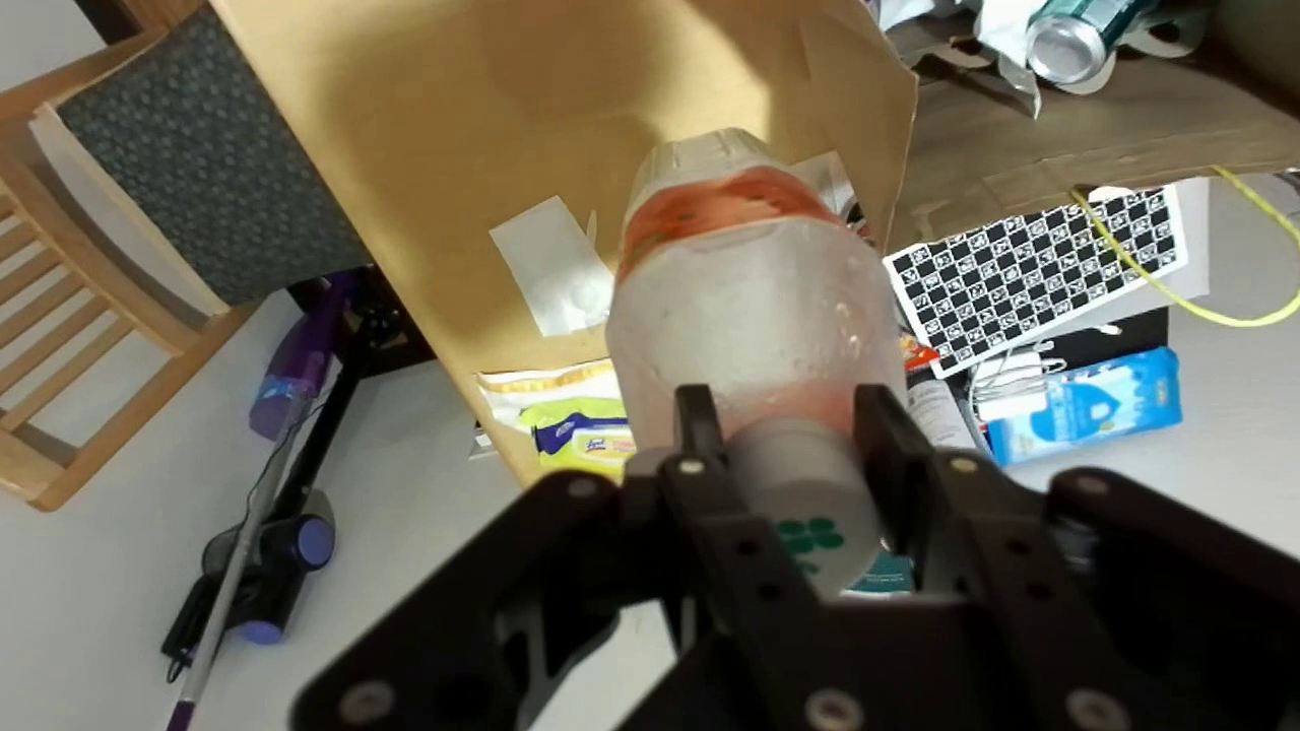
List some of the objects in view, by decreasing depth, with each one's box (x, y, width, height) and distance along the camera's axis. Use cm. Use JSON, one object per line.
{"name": "purple vacuum cleaner", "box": [161, 272, 232, 459], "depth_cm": 128.5}
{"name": "wooden chair", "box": [0, 35, 252, 476], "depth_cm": 116.3}
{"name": "blue wipes packet", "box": [988, 347, 194, 119], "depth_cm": 93.6}
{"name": "checkered calibration board", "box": [886, 189, 302, 189], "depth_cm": 85.7}
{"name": "cardboard box", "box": [888, 49, 412, 202], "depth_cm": 50.7}

